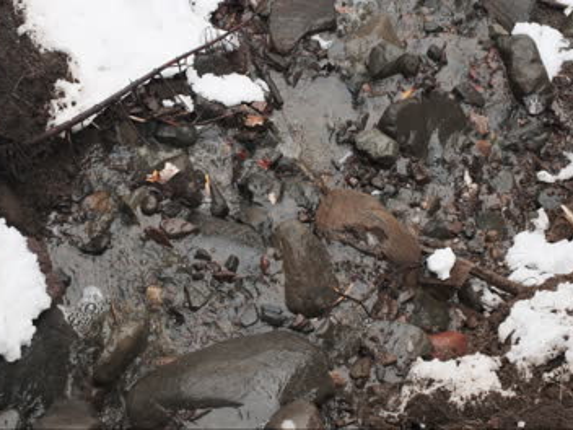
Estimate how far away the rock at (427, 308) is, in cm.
453.1
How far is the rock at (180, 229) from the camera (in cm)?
462.1
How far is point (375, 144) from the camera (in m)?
4.945
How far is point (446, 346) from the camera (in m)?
4.359
